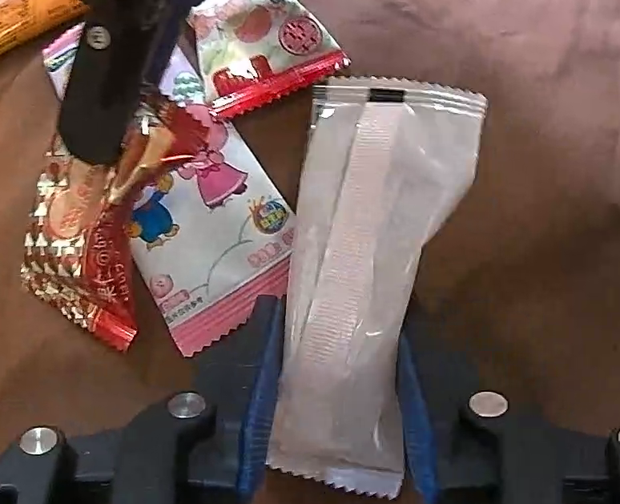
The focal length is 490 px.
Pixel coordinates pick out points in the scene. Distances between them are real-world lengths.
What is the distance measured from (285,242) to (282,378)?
0.043 metres

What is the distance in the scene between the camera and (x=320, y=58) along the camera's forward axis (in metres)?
0.149

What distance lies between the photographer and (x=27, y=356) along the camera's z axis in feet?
0.441

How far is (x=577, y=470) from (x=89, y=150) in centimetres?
12.8

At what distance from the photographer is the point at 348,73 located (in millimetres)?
151

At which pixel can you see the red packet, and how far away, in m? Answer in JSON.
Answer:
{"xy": [86, 248], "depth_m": 0.125}

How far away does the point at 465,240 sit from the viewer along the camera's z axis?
0.139 m

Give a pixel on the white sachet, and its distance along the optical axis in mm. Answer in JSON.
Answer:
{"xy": [383, 232], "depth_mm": 112}

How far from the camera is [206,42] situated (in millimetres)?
144

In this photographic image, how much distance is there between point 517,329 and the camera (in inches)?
5.24

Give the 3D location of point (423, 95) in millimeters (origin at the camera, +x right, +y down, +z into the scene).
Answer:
(27, -37, 113)

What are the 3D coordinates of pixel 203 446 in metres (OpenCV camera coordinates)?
(-0.018, 0.033, 0.076)

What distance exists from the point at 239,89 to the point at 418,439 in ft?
0.370

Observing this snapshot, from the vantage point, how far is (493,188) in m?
0.142

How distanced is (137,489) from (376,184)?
0.081m

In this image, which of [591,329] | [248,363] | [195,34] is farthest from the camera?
[195,34]

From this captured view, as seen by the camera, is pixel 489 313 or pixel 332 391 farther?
pixel 489 313

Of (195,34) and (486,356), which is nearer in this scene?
(486,356)

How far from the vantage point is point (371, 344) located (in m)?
0.111
